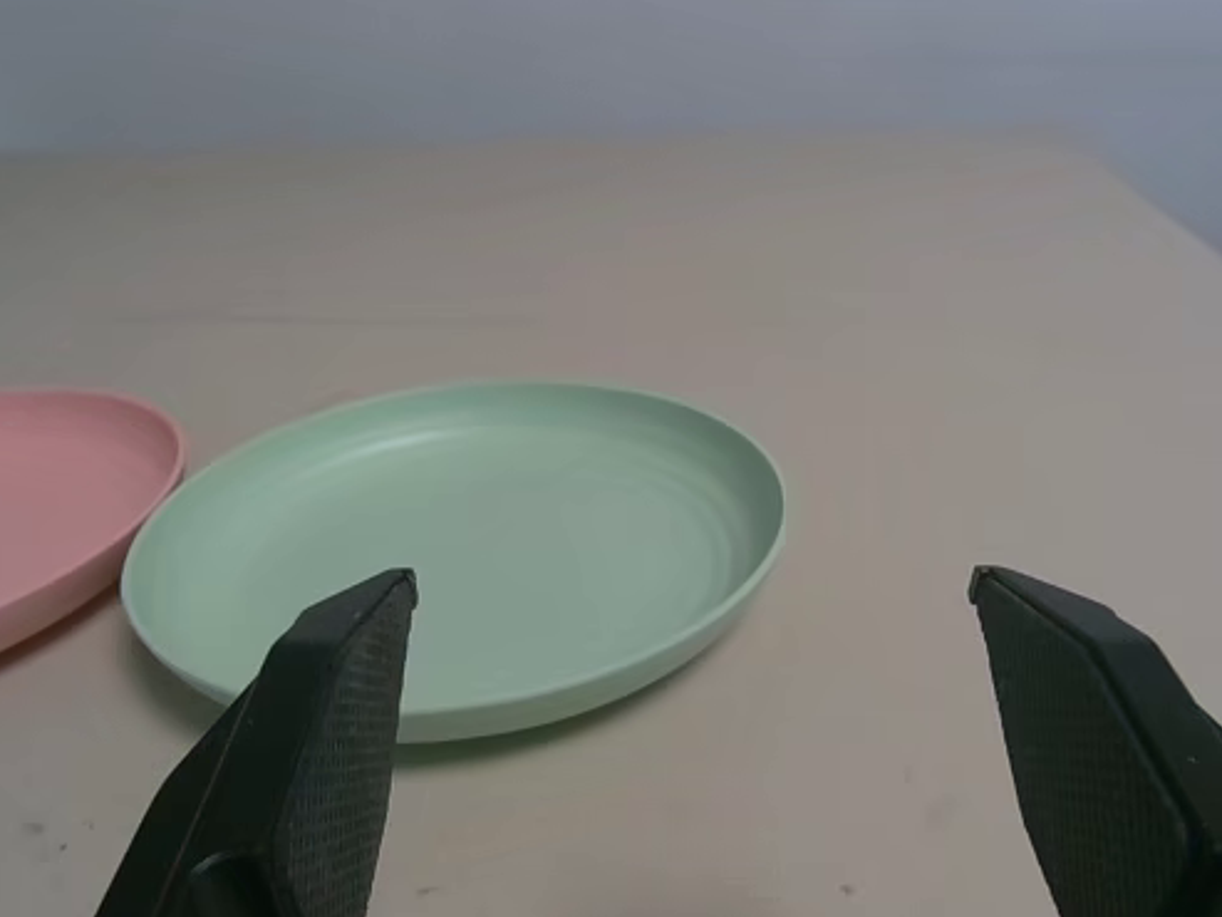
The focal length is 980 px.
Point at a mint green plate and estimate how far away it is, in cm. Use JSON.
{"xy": [586, 531], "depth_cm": 32.2}
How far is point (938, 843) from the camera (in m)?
0.215
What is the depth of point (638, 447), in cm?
36.1
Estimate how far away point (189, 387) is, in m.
0.444
